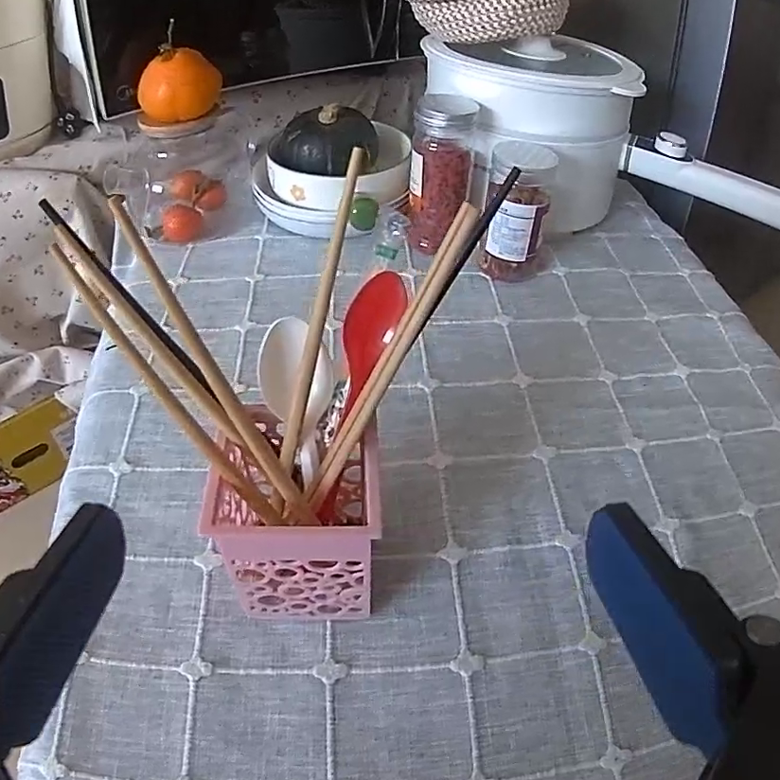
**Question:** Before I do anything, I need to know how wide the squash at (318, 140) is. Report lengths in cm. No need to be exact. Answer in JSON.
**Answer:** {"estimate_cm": 10}

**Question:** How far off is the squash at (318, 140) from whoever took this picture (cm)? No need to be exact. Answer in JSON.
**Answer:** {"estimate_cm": 53}

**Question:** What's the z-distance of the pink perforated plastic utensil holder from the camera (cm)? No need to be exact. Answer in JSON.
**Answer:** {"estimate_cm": 26}

